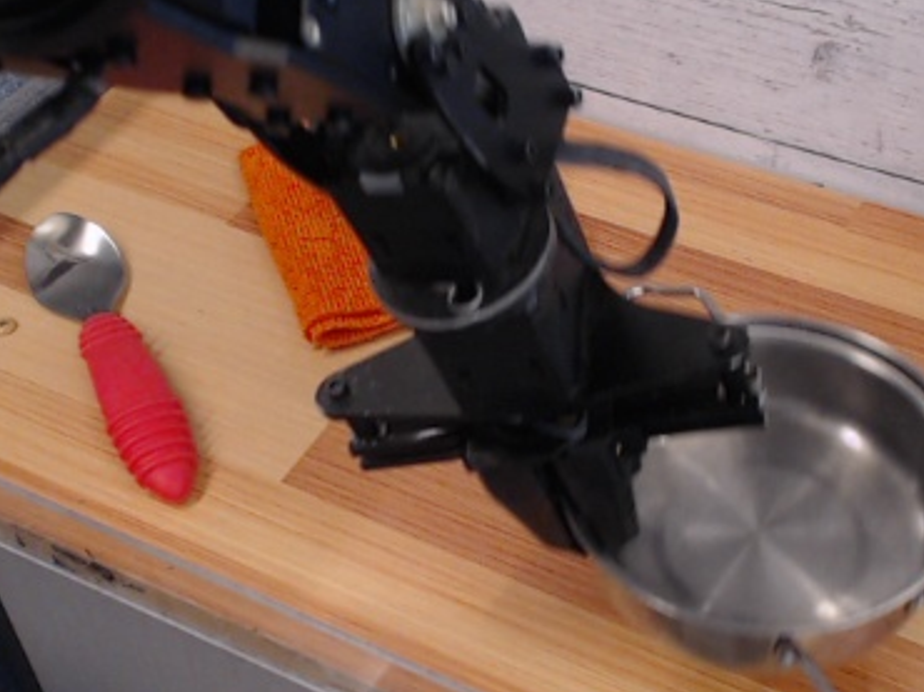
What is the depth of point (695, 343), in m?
0.337
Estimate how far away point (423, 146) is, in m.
0.284
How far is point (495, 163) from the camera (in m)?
0.277
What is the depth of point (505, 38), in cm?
28.0
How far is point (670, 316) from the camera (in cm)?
34.4
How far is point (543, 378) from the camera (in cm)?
33.2
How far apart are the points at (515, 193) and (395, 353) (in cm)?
8.5
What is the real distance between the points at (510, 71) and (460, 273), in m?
0.043
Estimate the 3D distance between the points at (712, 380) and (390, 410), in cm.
7.5
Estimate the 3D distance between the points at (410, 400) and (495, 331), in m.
0.044
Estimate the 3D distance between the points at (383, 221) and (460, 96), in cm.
3.9
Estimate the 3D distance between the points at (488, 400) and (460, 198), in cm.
6.9
